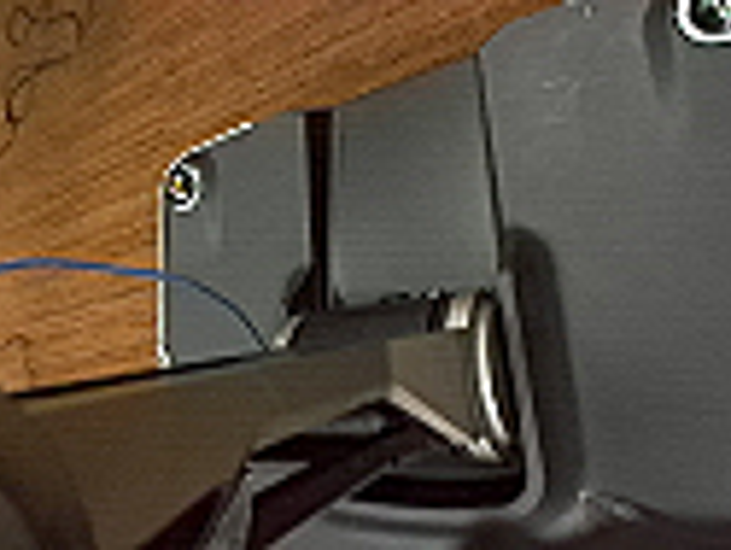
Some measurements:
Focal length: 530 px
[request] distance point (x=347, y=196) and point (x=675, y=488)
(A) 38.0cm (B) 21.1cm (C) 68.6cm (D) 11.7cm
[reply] A
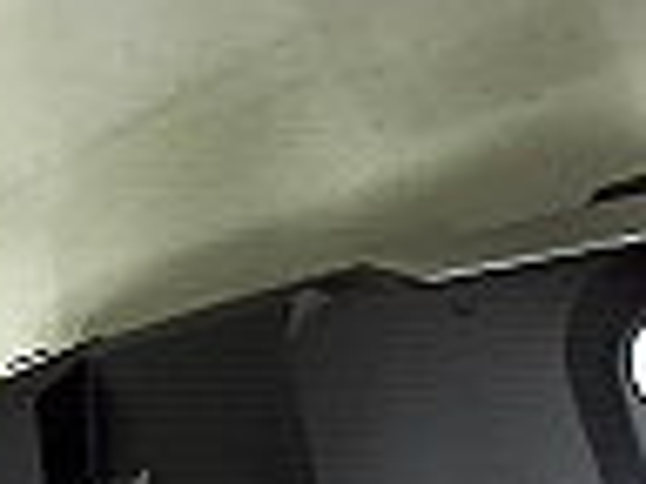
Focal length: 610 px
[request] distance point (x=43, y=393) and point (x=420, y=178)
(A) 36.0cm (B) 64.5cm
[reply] A
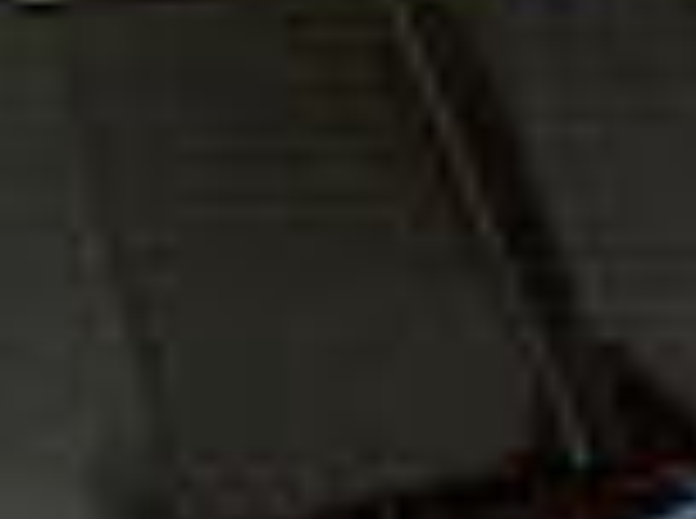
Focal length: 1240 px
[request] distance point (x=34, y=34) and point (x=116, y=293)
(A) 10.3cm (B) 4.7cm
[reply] A
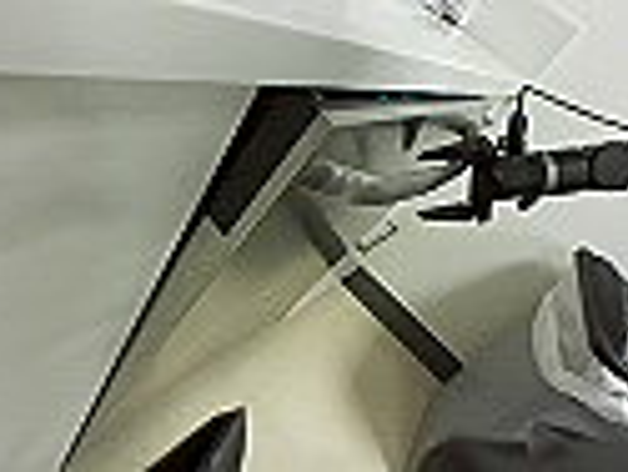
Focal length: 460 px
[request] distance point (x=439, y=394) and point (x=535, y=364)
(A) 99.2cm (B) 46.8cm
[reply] B
